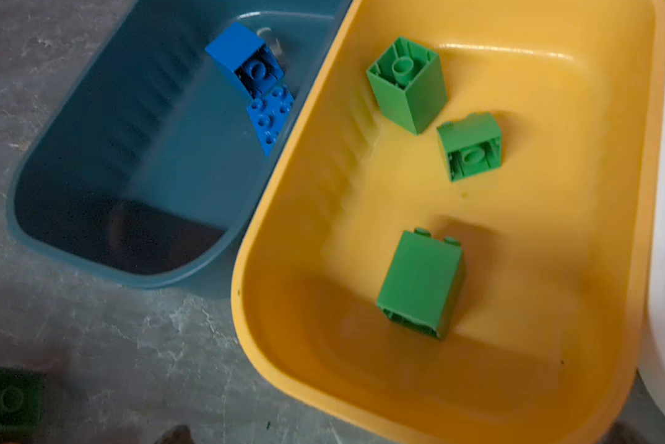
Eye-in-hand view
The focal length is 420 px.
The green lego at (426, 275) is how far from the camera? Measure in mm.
Approximately 200mm.
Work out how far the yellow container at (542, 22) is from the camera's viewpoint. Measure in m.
Somewhere near 0.261m.
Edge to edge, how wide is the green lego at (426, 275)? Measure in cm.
It's about 3.5cm across.
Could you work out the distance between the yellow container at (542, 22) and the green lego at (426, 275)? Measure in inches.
6.7in
